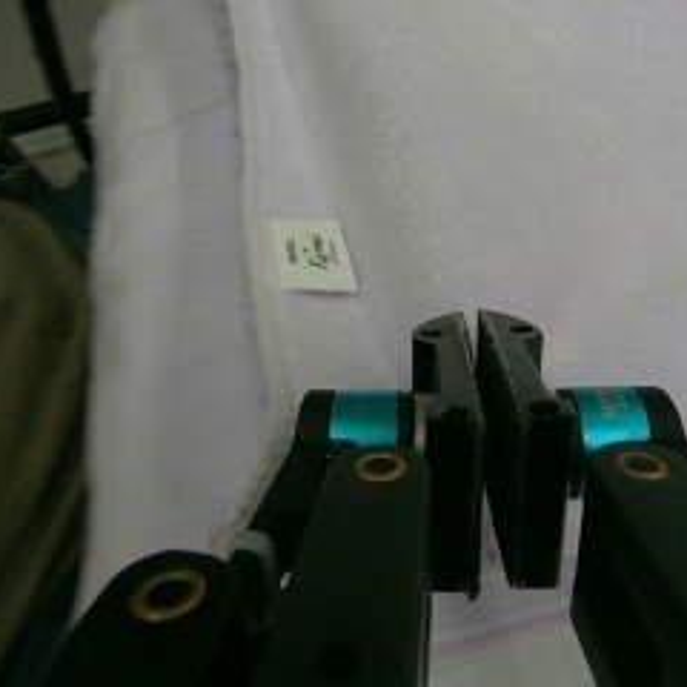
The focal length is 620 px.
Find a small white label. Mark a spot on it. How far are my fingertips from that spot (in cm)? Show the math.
Where the fingertips would meet: at (454, 379), depth ≈ 11.2 cm
Small white label: at (313, 256), depth ≈ 20.2 cm
Ahead = object depth - fingertip depth = 20.2 - 11.2 = 9.0 cm
Right of the fingertips ≈ -3.9 cm
Down from the fingertips ≈ -3.5 cm
Distance = sqrt(ahead^2 + right^2 + down^2) = sqrt(9.0^2 + (-3.9)^2 + (-3.5)^2) = 10.4 cm
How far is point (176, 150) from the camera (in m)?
0.26
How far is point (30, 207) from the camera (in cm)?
38.4
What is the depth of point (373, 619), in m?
0.05
